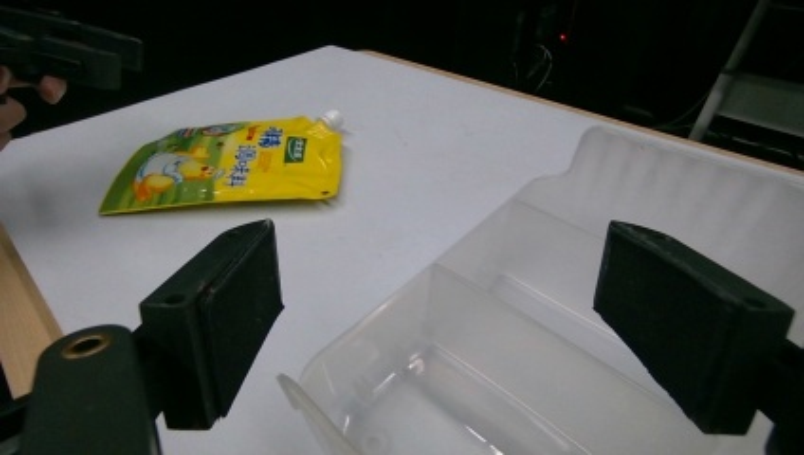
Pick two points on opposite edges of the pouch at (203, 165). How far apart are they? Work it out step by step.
Real size ≈ 20.3 cm
Edge pixels: (121, 171), (342, 156)
Size in the image = √((342 - 121)² + (171 - 156)²) = 222 px
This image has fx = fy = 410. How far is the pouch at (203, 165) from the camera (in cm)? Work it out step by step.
Distance from the camera = focal length × real size / size in the image = 410 × 20.3 / 222 = 37.5 cm
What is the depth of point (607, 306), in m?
0.097
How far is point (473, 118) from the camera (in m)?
0.469
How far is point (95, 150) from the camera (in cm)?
43.1
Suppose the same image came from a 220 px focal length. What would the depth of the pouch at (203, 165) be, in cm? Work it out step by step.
Distance from the camera = focal length × real size / size in the image = 220 × 20.3 / 222 = 20.1 cm
